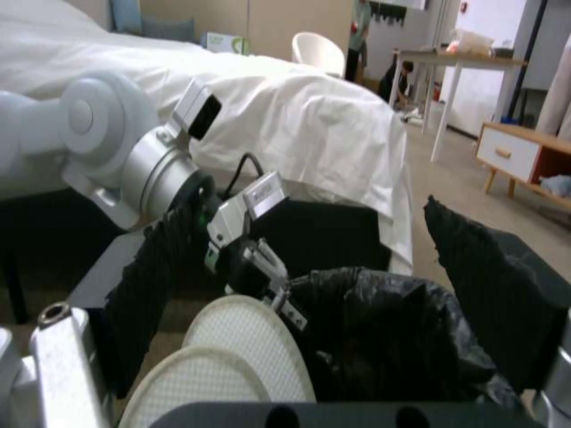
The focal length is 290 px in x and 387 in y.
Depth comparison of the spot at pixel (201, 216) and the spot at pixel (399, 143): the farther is the spot at pixel (399, 143).
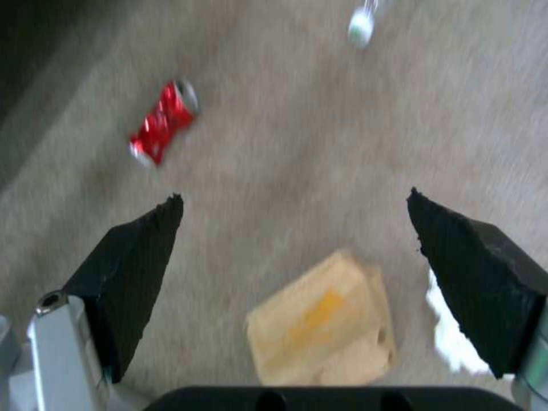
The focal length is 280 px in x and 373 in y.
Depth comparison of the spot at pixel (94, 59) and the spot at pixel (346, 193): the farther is the spot at pixel (94, 59).
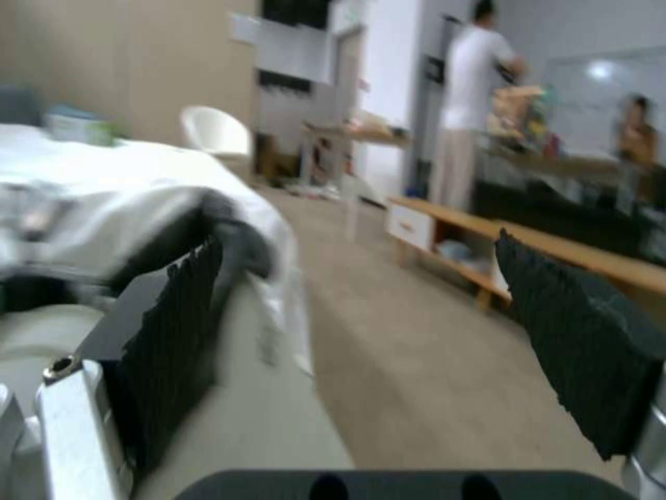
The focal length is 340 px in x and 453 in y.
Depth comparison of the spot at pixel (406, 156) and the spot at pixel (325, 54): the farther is the spot at pixel (325, 54).
